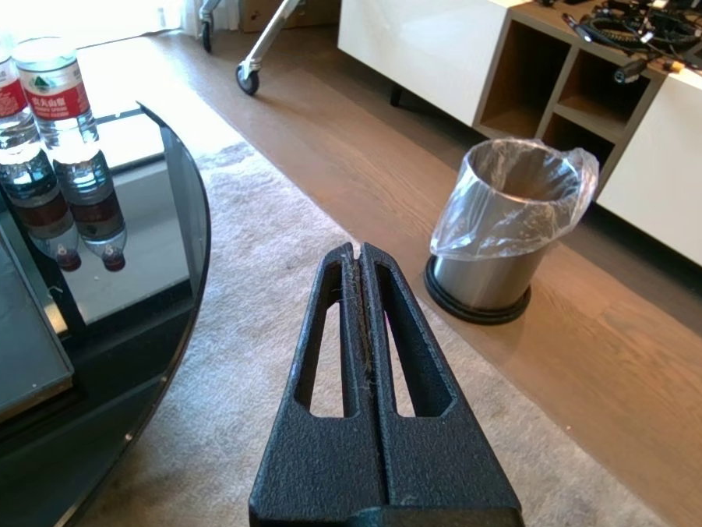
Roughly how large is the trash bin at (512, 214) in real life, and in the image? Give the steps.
True size ≈ 36.2 cm
Edges: (469, 320), (542, 143)
Size in pixels = sqrt((542 - 469)^2 + (320 - 143)^2) = 191 px
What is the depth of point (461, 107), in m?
1.370
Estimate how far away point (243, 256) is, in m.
1.134
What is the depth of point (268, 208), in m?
1.251
